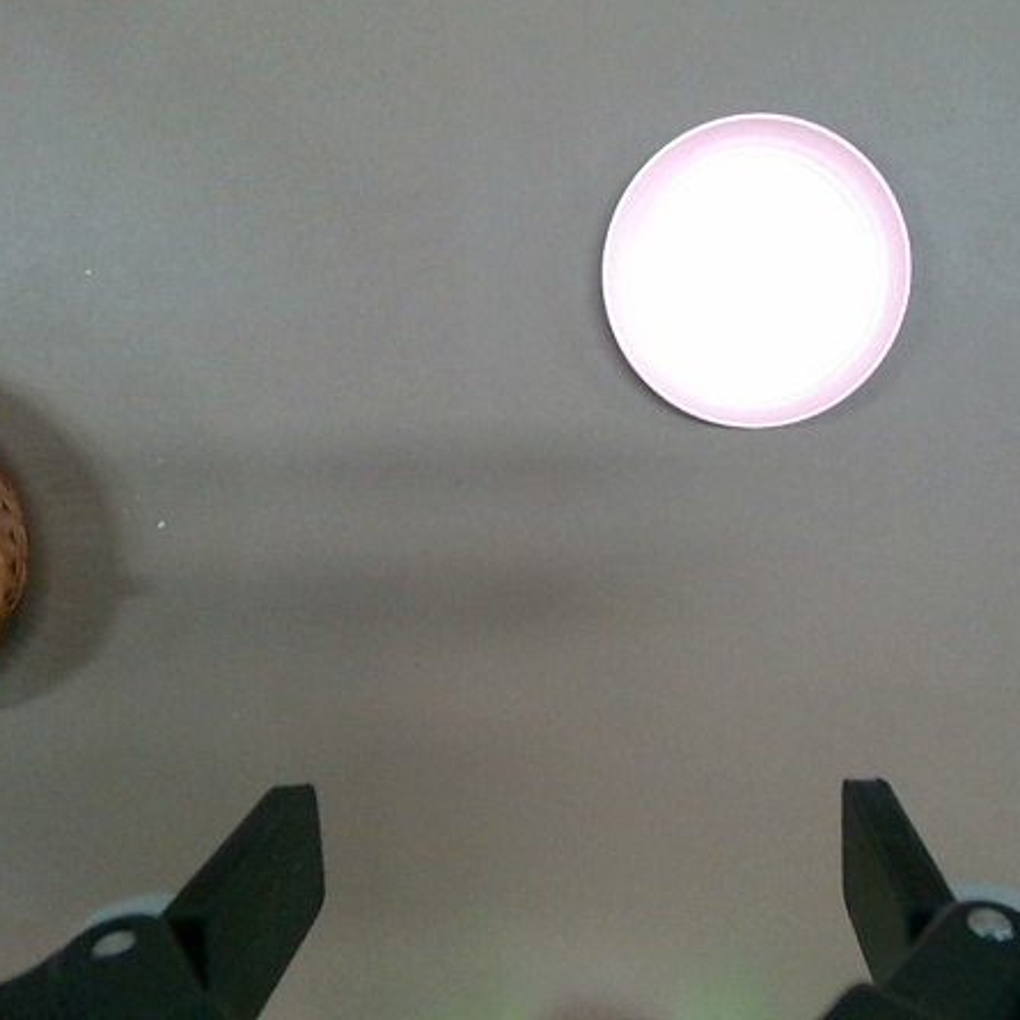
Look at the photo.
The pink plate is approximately 20.1 cm in width.
